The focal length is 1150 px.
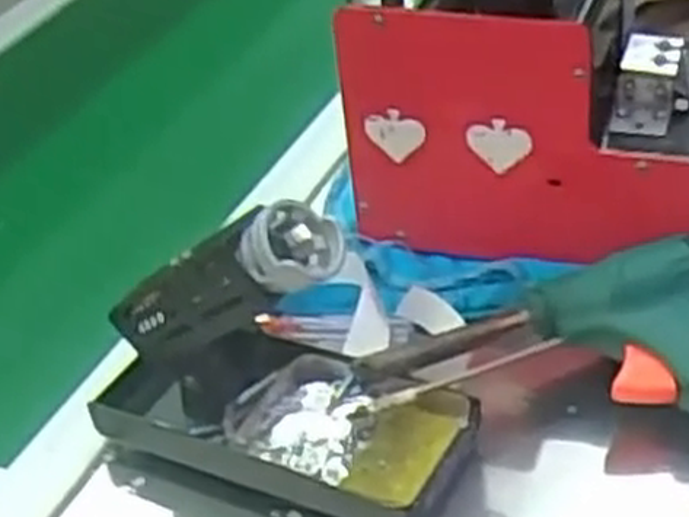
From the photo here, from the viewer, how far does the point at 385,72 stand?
0.556 metres

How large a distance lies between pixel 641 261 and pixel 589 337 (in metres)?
0.044

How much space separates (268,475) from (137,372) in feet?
0.281

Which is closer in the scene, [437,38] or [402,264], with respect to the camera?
[437,38]

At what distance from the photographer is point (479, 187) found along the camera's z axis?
586mm

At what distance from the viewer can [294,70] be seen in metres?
1.095

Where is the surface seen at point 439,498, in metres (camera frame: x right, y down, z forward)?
(0.039, 0.100, 0.474)

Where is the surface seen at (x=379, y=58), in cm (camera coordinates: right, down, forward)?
(1.7, -9.6, 55.2)

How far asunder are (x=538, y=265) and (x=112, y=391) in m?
0.218

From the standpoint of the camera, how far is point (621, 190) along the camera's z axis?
1.836ft

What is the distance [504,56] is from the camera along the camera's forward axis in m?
0.531

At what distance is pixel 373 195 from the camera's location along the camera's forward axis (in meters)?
0.615

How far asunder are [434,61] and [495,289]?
0.396ft

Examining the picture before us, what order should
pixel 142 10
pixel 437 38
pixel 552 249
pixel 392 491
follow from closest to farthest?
pixel 392 491 < pixel 437 38 < pixel 552 249 < pixel 142 10

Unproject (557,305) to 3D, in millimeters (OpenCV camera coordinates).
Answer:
(97, 21, 522)

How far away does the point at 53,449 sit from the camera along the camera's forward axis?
0.540 m

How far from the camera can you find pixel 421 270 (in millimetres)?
606

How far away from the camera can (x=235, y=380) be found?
0.551 m

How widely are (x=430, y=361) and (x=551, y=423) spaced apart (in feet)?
0.228

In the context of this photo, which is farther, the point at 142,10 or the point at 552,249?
the point at 142,10

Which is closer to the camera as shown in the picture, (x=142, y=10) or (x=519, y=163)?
(x=519, y=163)

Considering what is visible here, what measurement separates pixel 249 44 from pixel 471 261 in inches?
20.90

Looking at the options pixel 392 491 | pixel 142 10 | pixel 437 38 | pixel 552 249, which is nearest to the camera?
pixel 392 491
